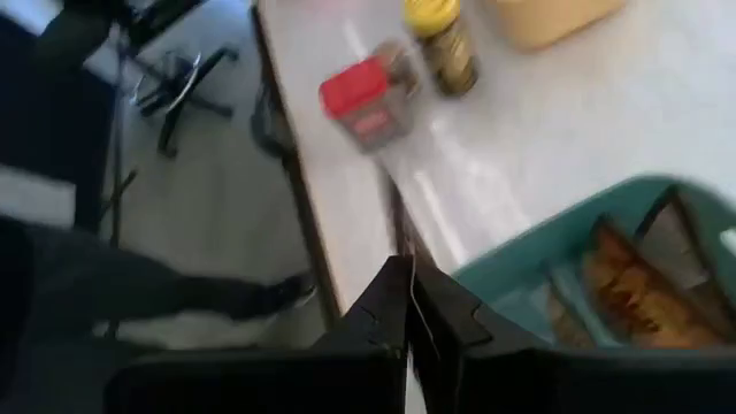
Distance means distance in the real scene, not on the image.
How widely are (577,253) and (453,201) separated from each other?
0.114 metres

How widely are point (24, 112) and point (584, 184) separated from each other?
2.495m

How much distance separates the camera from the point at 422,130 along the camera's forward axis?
0.398 metres

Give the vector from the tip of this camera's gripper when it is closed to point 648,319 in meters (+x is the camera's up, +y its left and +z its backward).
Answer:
(-0.040, -0.135, -0.087)

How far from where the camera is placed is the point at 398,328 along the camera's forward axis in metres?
0.065

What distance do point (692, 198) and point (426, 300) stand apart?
232 mm

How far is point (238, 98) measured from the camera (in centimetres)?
194.0

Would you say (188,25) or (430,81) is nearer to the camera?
(430,81)

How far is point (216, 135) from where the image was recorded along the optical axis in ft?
6.240

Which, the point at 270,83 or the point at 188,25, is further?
the point at 188,25

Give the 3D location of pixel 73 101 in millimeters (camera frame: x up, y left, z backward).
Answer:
(615, 1740, -2129)

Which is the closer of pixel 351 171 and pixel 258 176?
pixel 351 171

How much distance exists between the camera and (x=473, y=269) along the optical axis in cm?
25.8

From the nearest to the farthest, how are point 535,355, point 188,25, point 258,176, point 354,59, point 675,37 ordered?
point 535,355
point 675,37
point 354,59
point 258,176
point 188,25

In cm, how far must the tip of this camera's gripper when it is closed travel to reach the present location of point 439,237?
24.7

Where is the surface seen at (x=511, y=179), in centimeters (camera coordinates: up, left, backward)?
(2.6, -12.5, -34.1)

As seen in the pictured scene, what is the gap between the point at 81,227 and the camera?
189.9 centimetres

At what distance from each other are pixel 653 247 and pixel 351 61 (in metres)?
0.388

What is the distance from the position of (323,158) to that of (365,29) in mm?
188

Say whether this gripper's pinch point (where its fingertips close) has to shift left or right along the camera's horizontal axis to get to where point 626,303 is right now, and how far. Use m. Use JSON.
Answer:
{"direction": "right", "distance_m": 0.133}

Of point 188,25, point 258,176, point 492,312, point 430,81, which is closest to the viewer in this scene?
point 492,312

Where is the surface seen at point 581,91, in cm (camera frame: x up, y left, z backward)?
(10.8, -19.0, -34.2)

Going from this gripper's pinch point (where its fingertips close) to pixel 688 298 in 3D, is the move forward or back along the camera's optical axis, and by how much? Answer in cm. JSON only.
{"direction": "forward", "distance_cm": 6.0}

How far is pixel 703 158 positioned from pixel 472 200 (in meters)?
0.177

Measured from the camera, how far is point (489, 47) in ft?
1.310

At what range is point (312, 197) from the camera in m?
0.430

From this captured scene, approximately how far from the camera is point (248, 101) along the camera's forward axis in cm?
189.2
